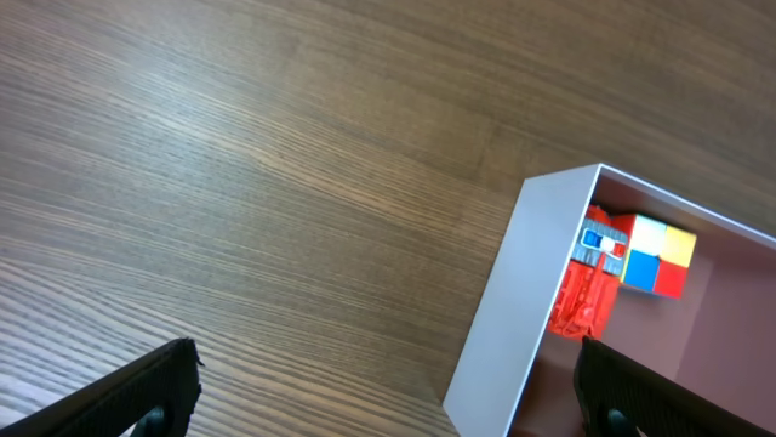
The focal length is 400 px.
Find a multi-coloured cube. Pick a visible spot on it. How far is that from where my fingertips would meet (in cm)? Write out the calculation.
Where the fingertips would meet: pixel (385, 359), depth ≈ 9.5 cm
Multi-coloured cube: pixel (661, 247), depth ≈ 27.0 cm
Forward = object depth - fingertip depth = 27.0 - 9.5 = 17.5 cm
Right of the fingertips ≈ 19.0 cm
Down from the fingertips ≈ -1.5 cm
Straight-line distance = √(forward² + right² + down²) = √(17.5² + 19.0² + (-1.5)²) = 25.9 cm
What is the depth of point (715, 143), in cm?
33.7
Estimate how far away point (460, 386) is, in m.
0.286
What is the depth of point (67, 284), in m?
0.269
